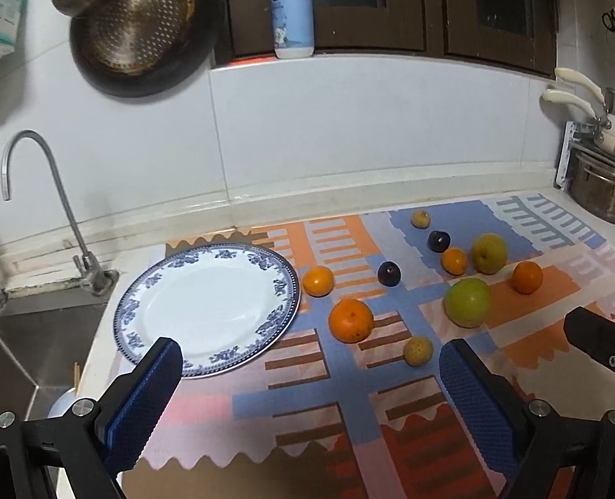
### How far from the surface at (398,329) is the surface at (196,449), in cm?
21.3 cm

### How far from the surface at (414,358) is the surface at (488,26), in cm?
62.9 cm

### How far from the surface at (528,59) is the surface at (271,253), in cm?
68.8 cm

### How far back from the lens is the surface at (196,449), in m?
0.203 m

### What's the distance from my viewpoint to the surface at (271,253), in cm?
40.2 cm

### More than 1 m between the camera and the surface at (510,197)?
no

